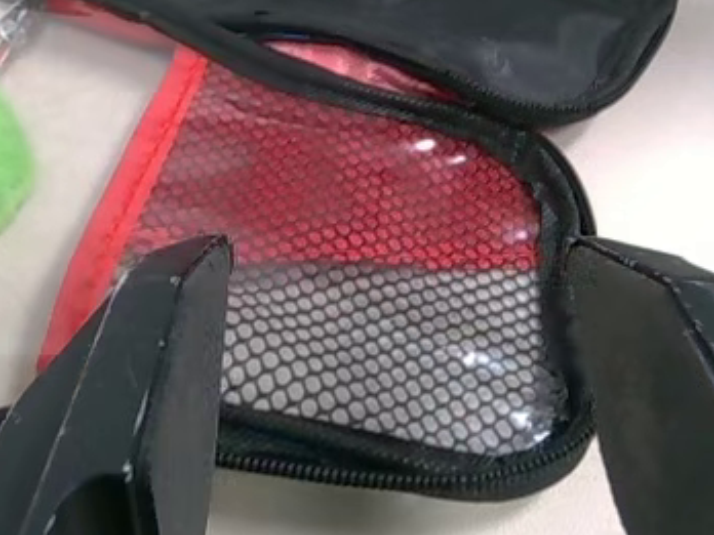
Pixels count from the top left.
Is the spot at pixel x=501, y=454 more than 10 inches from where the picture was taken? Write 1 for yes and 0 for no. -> 0
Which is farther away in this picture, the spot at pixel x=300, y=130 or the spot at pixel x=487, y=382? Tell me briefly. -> It's the spot at pixel x=300, y=130.
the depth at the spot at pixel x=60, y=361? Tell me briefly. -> The camera is 2.8 inches from the spot at pixel x=60, y=361.
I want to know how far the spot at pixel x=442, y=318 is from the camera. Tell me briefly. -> The depth is 7.1 inches.
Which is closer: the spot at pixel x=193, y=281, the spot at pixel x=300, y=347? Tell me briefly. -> The spot at pixel x=193, y=281, it seems.
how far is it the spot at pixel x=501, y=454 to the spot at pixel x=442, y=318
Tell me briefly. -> Straight line: 1.4 inches.
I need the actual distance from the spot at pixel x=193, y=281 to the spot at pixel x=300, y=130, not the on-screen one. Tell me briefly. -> About 5.3 inches.
